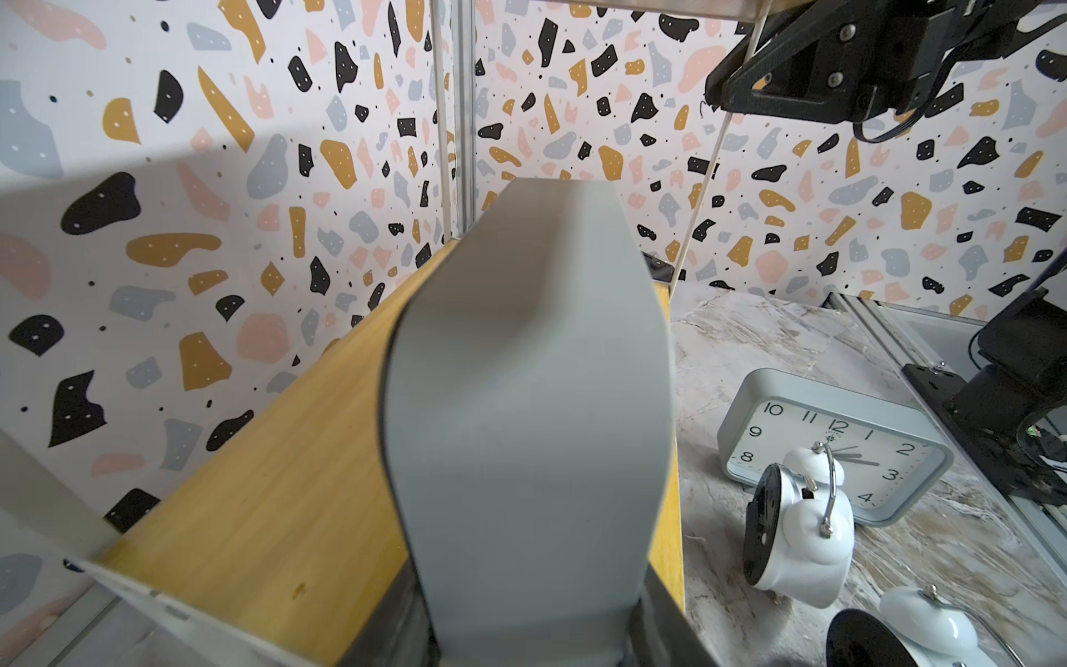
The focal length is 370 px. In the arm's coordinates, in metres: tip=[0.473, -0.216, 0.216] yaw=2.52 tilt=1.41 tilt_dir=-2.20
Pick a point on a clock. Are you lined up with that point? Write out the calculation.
Clock: at (787, 413)
Going straight down, the gripper lands at: (521, 623)
Error right in the picture: about 0.227 m
Error up in the picture: about 0.178 m
Picture right, in the arm's axes = (cos(yaw), sin(yaw)) = (cos(2.52), sin(2.52)) = (-0.813, 0.582)
Picture up, in the arm's axes = (-sin(yaw), cos(yaw)) = (-0.582, -0.813)
Move = error right * picture right + error up * picture up = 0.227 * (-0.813, 0.582) + 0.178 * (-0.582, -0.813) = (-0.288, -0.013) m
New position = tip + move = (0.473, -0.216) + (-0.288, -0.013) = (0.185, -0.229) m
Length of the move = sqrt((-0.288)^2 + (-0.013)^2) = 0.288 m
Lined up (within 0.02 m)? 0.288 >= 0.02, so no
